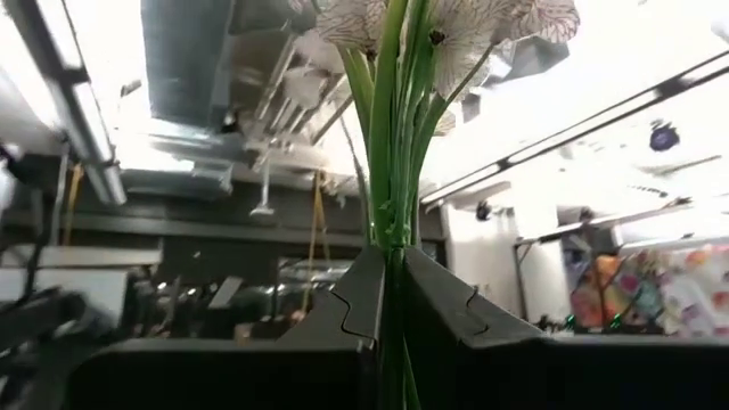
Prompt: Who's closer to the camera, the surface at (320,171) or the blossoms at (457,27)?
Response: blossoms at (457,27)

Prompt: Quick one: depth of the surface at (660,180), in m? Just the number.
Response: 4.337

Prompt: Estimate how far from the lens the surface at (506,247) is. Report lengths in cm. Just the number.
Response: 482.3

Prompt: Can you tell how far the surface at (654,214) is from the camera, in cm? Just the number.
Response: 426.1

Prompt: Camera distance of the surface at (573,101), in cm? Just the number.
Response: 270.0

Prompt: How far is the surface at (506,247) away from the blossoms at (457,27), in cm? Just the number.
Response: 510.4

